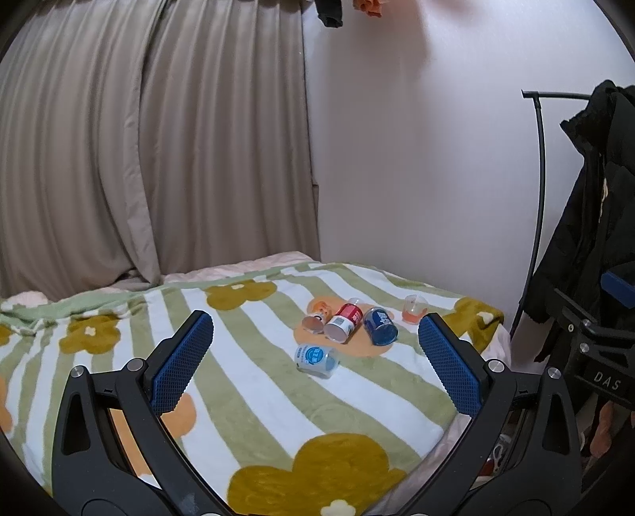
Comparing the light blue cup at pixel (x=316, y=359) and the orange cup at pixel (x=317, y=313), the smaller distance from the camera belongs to the light blue cup.
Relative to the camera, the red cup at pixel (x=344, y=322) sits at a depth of 55.3 centimeters.
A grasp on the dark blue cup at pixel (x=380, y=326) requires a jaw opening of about 6.3 centimeters.
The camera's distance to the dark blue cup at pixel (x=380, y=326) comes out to 51.3 centimeters.
